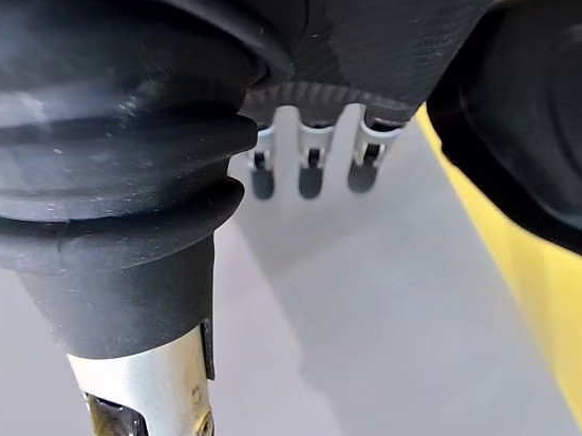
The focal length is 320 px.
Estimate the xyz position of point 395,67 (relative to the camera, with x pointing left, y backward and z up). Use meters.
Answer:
(-0.026, -0.084, 0.038)

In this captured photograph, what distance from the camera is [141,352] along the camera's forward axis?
2.62 inches

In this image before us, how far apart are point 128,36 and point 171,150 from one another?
15mm

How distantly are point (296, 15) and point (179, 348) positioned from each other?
7.2cm

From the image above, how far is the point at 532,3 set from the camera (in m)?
0.149

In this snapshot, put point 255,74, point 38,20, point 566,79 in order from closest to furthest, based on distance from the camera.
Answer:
point 38,20 → point 255,74 → point 566,79

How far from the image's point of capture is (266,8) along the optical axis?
0.165 ft

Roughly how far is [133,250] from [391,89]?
0.082 m

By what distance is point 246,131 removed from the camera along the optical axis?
0.205ft

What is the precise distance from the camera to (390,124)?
0.127 metres

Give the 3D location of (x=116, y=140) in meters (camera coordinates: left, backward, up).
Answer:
(0.024, -0.043, 0.011)

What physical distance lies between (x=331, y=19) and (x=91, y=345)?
82 millimetres

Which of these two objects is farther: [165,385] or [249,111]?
[249,111]

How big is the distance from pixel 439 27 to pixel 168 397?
0.342ft

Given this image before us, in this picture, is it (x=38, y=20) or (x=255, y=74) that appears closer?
(x=38, y=20)

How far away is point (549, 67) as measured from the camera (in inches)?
6.20

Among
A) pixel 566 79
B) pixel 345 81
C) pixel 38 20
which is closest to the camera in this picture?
pixel 38 20

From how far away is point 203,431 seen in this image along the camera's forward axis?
8.9cm

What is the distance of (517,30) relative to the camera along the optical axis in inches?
6.43

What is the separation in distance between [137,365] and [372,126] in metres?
0.115

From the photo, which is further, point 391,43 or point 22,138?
point 391,43

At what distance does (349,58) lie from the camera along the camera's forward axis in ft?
0.259

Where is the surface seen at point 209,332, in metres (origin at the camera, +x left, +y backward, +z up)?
(0.021, -0.080, -0.030)
